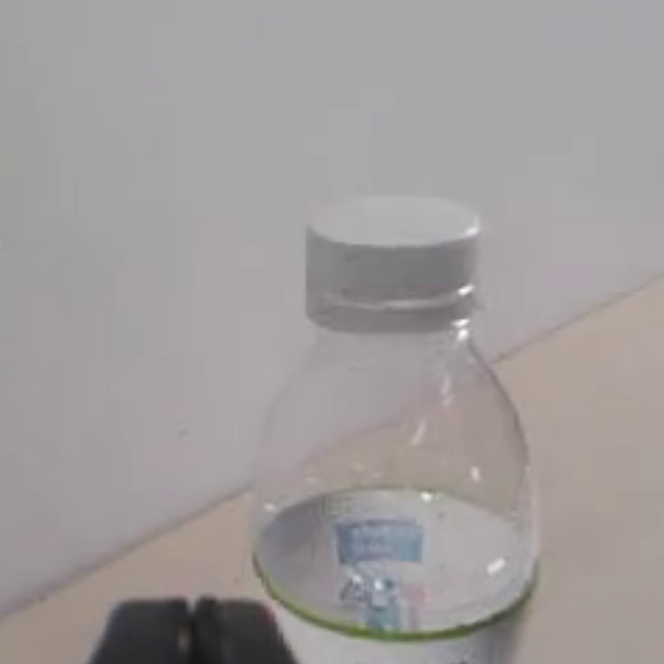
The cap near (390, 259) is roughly 37 millimetres across.
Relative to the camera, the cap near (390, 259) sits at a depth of 297 millimetres.
